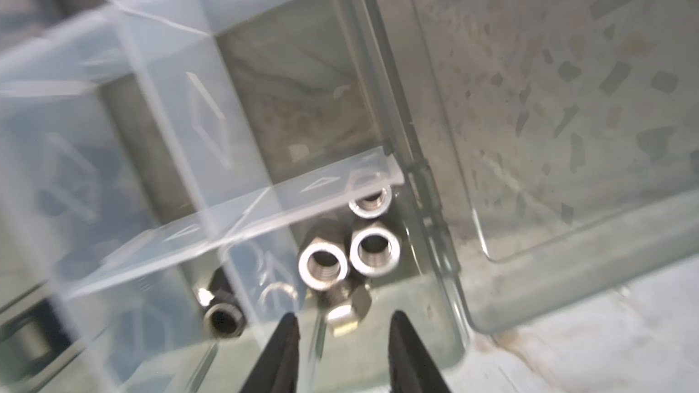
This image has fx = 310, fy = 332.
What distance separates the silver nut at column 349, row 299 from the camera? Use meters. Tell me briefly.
Depth: 0.151 metres.
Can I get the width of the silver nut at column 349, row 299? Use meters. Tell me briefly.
About 0.024 metres.
